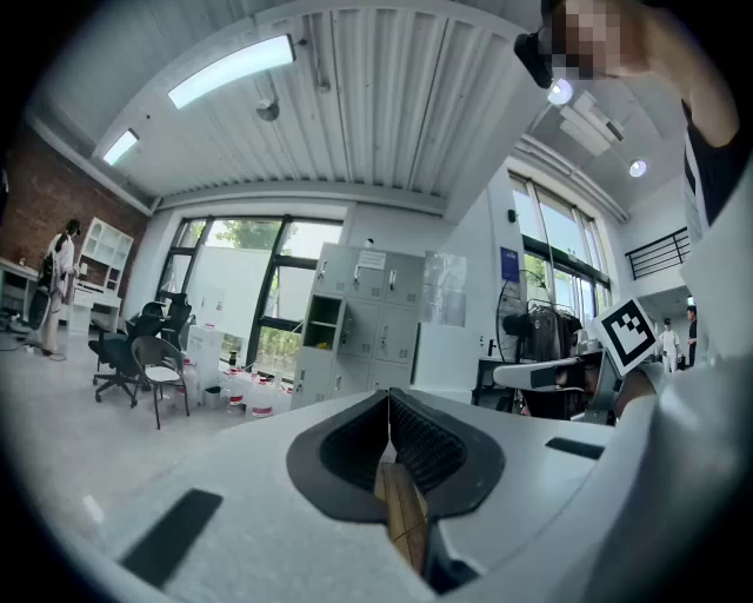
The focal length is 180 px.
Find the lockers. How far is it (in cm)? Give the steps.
Position in the image: (377, 323)
Edge pixels: (305, 323), (416, 337)
Apparent size = √((416 − 305)² + (337 − 323)²) = 112 px
True size ≈ 89.8 cm
Depth = focal length × true size ÷ apparent size = 180 × 89.8 ÷ 112 = 144.3 cm
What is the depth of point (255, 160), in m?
1.561
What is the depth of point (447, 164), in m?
1.491
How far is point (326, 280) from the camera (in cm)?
140.1
